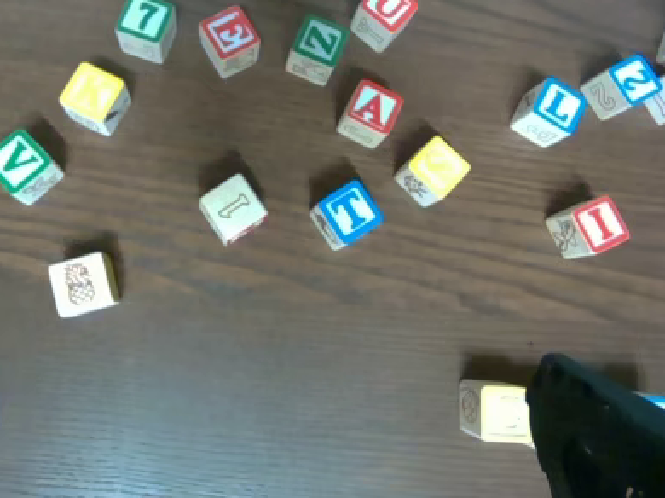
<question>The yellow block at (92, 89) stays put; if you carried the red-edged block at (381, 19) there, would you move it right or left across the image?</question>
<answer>left</answer>
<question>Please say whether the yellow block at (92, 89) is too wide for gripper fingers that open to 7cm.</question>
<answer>nope</answer>
